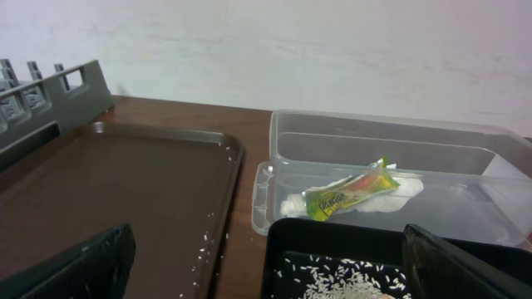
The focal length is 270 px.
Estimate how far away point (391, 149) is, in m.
0.380
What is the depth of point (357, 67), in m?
0.543
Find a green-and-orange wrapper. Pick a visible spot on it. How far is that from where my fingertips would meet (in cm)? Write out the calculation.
Where the fingertips would meet: at (263, 247), depth ~ 9.5 cm
Green-and-orange wrapper: at (349, 193), depth ~ 30.5 cm
Forward = object depth - fingertip depth = 30.5 - 9.5 = 21.0 cm
Right of the fingertips ~ 9.7 cm
Down from the fingertips ~ 1.6 cm
Distance = sqrt(forward**2 + right**2 + down**2) = sqrt(21.0**2 + 9.7**2 + 1.6**2) = 23.2 cm
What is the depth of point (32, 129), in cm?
39.4
